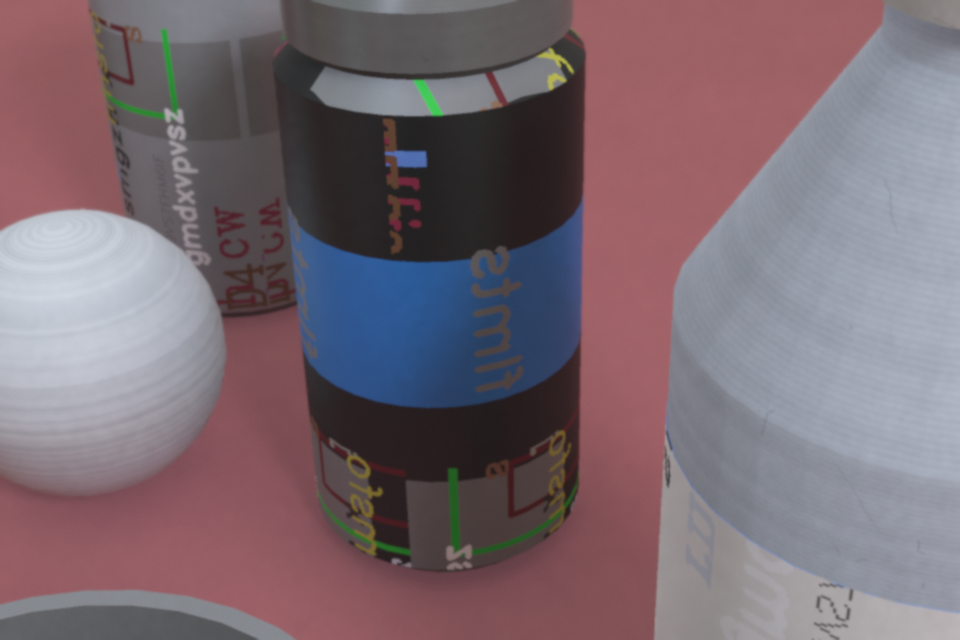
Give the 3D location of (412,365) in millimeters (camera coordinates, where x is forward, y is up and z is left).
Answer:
(286, -9, 13)

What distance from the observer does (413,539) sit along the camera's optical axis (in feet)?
1.02

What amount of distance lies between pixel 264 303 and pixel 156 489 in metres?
0.08

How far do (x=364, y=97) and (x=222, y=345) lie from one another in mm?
100

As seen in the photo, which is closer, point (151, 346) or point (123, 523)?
point (151, 346)

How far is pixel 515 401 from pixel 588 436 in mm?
72

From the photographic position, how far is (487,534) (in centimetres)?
31.0

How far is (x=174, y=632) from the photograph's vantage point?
0.20 m

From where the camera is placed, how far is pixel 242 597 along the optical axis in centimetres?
31.7

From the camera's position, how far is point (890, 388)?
152 millimetres

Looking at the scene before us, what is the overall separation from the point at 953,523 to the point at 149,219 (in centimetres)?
29.2

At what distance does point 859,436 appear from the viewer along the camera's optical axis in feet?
0.50

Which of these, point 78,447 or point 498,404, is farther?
point 78,447

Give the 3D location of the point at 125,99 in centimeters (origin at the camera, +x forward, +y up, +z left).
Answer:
(38.5, 5.8, 9.4)

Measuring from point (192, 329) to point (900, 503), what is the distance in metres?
0.20

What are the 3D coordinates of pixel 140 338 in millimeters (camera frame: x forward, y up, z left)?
(314, -4, 73)

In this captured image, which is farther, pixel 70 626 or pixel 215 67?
pixel 215 67

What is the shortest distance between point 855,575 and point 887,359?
2.6 centimetres

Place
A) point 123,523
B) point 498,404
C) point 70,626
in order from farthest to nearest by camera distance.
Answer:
point 123,523
point 498,404
point 70,626

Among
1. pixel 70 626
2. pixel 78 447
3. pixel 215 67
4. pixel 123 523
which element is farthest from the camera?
pixel 215 67

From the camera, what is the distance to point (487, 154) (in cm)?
26.4

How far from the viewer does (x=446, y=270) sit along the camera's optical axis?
27.5 cm

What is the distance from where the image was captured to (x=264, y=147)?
38.7 cm
